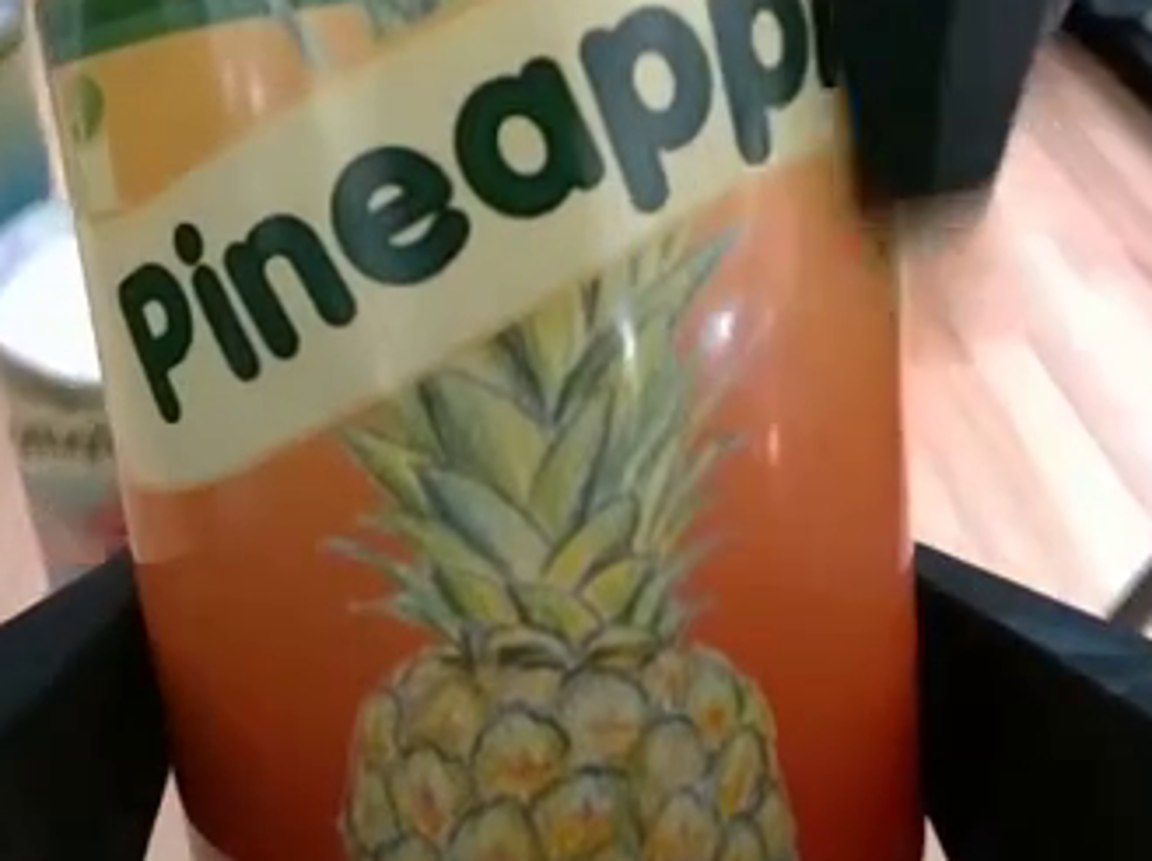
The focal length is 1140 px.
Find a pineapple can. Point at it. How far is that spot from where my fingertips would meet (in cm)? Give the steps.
Where the fingertips would meet: at (545, 585), depth ≈ 10.9 cm
Pineapple can: at (509, 383), depth ≈ 7.1 cm
Ahead = object depth - fingertip depth = 7.1 - 10.9 = -3.8 cm
Right of the fingertips ≈ -0.6 cm
Down from the fingertips ≈ -1.9 cm
Distance = √(ahead² + right² + down²) = √((-3.8)² + (-0.6)² + (-1.9)²) = 4.3 cm
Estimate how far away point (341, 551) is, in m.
0.074
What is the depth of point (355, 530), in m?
0.074
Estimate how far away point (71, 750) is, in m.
0.078
